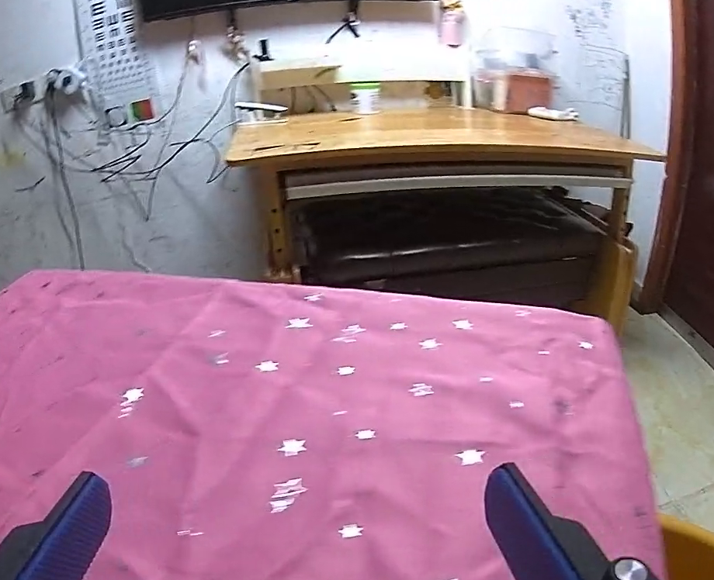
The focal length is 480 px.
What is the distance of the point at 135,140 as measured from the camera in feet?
4.84

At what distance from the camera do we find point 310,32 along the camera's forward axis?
4.715 feet

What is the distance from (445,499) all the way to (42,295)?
417 millimetres

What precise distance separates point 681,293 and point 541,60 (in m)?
1.07

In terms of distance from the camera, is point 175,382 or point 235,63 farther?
point 235,63

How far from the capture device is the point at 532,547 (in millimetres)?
82

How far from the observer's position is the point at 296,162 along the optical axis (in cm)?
100.2

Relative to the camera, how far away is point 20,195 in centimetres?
145.6

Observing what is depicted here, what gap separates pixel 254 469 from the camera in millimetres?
218

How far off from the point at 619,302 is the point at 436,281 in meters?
0.60

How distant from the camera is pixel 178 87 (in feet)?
4.69

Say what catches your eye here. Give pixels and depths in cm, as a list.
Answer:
- wooden desk (438, 142): 101.8 cm

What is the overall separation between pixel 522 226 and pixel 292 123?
2.345 feet

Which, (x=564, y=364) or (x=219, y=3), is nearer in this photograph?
(x=564, y=364)

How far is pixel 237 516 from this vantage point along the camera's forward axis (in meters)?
0.19

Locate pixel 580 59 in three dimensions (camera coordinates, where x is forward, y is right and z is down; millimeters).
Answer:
(1625, 927, -951)

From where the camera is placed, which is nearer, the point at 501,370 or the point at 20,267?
the point at 501,370

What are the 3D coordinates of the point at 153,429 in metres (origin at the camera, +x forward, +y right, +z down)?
(0.241, -0.113, 0.078)
